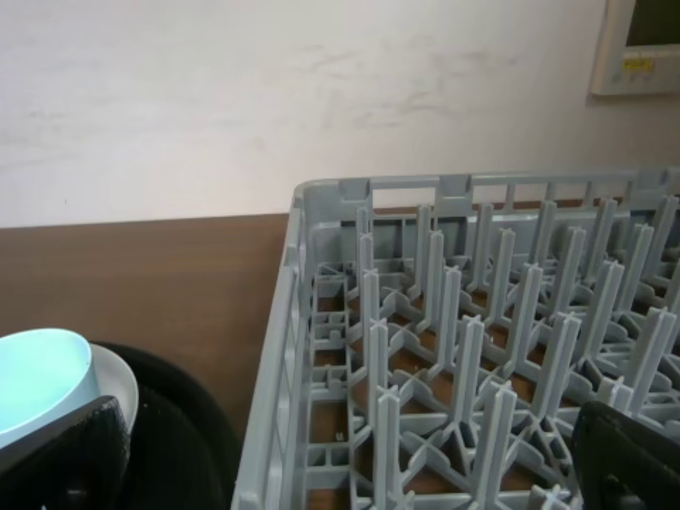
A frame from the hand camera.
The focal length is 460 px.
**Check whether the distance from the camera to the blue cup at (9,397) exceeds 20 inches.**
Nope

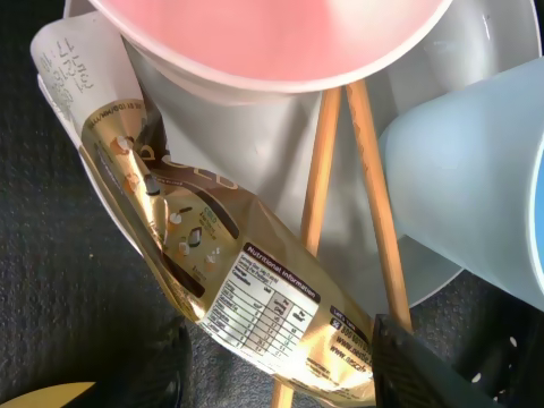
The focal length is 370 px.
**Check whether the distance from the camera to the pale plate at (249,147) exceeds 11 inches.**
Nope

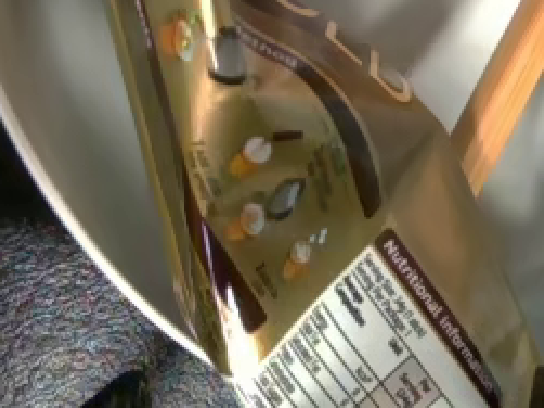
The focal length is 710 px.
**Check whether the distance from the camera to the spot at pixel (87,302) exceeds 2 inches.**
Yep

